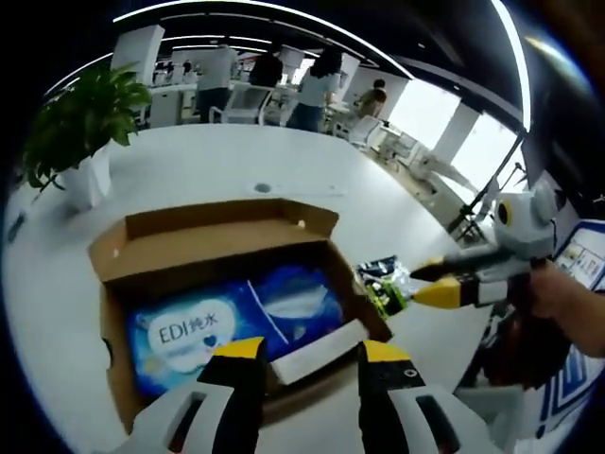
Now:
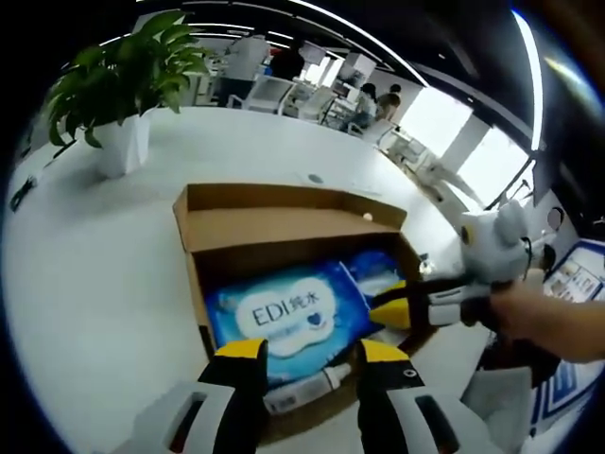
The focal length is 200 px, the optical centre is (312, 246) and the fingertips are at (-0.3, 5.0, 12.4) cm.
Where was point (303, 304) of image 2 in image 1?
[202, 325]
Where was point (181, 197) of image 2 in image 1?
[106, 232]
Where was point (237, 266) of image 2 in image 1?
[153, 288]
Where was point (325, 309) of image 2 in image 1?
[222, 331]
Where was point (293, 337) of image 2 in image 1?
[188, 356]
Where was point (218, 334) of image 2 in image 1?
[134, 350]
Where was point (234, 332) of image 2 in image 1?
[146, 348]
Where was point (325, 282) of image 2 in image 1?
[229, 303]
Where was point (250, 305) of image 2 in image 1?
[159, 325]
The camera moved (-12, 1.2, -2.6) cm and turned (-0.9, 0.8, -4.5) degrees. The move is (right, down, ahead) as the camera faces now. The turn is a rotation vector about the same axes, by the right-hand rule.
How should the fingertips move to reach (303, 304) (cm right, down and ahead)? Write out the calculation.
Same point in image 1: (202, 325)
Lens distortion: too large to triangulate
Depth by eye ≈ 20.7 cm
Right of the camera ≈ -1.0 cm
Down from the camera ≈ 6.2 cm
From the fingertips = (right, down, depth) - fingertips = (-1.0, 6.2, 20.7) - (-0.3, 5.0, 12.4) = (-0.7, 1.2, 8.3) cm
Would the fingertips close on that exact spot? no
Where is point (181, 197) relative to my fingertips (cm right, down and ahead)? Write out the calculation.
Same point in image 1: (106, 232)
Lens distortion: too large to triangulate
Depth by eye ≈ 17.3 cm
Right of the camera ≈ -13.9 cm
Down from the camera ≈ -5.2 cm
From the fingertips = (right, down, depth) - fingertips = (-13.9, -5.2, 17.3) - (-0.3, 5.0, 12.4) = (-13.6, -10.2, 4.9) cm
Would the fingertips close on that exact spot? no
